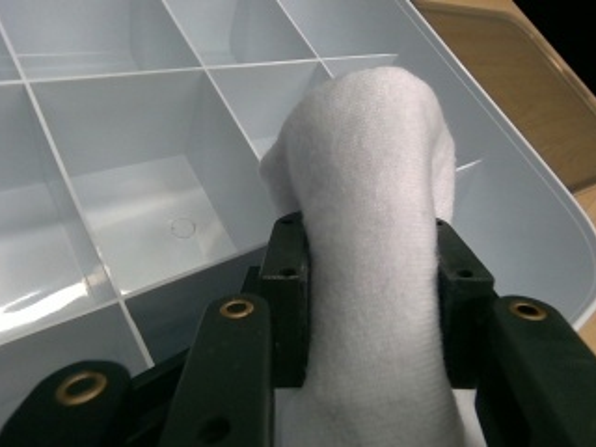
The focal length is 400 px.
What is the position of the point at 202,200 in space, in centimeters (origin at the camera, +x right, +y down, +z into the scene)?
(-4.6, -1.1, 19.7)

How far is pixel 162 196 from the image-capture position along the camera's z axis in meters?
0.191

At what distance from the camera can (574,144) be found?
38.6 cm

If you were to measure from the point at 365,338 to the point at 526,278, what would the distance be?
15.7 cm

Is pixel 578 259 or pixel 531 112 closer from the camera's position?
pixel 578 259

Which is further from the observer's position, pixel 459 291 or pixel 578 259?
pixel 578 259

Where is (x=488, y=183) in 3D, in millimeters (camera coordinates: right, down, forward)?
(101, -21, 207)

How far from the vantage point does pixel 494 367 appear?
0.213 ft

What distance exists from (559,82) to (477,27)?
119mm

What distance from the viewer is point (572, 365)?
53 millimetres

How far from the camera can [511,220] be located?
0.202 metres

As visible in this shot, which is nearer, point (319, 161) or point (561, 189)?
point (319, 161)

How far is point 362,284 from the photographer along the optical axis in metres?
0.078

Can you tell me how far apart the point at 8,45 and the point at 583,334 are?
1.105ft

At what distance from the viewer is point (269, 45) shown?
0.741ft

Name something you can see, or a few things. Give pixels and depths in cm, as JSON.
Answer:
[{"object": "tray", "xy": [567, 243], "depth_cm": 17.9}]

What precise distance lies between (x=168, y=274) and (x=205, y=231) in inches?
1.05

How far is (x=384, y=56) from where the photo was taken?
22.3 cm
